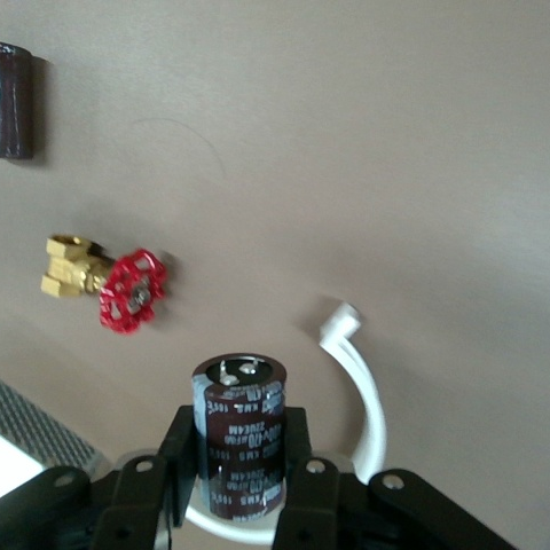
<question>Determine whether the electrolytic capacitor @ column 238, row 430 is narrower than 50 mm.
A) Yes
B) No</question>
<answer>A) Yes</answer>
<question>What's the span of the electrolytic capacitor @ column 238, row 430 along its longest direction?
A) 52 mm
B) 105 mm</question>
<answer>A) 52 mm</answer>
<question>depth of the red valve @ column 132, row 292
A) 499 mm
B) 249 mm</question>
<answer>B) 249 mm</answer>
